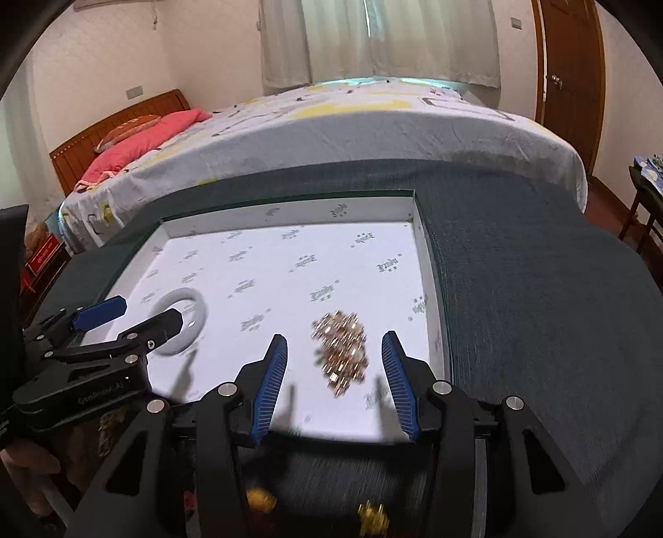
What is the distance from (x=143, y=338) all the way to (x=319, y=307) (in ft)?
0.41

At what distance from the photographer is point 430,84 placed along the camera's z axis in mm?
1212

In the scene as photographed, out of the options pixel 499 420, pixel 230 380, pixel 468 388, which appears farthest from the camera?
pixel 230 380

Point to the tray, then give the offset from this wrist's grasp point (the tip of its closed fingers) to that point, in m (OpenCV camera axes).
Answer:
[290,209], offset (-0.048, -0.107, 0.128)

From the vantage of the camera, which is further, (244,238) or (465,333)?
(244,238)

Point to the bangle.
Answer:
(185,321)

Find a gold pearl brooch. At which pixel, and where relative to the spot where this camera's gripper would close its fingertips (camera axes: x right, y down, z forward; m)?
(342,352), offset (0.003, 0.009, 0.020)

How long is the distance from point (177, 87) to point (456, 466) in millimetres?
2605

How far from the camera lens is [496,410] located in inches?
2.54

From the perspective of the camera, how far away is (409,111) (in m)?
0.36

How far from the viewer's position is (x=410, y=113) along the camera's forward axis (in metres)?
0.36

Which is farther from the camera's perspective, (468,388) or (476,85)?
(476,85)

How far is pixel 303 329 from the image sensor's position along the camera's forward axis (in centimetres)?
17.7

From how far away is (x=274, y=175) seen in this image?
41.4 cm

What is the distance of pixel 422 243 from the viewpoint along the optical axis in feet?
0.65

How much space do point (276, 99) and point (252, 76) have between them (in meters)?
0.75

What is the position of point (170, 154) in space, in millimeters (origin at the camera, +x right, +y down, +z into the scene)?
(-458, -341, 537)

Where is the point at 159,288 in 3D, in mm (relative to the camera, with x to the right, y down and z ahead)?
(-194, 12, 233)

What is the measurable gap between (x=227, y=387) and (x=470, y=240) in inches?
9.41

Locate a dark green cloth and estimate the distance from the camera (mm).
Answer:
[539, 311], 154 mm

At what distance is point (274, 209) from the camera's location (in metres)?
0.26
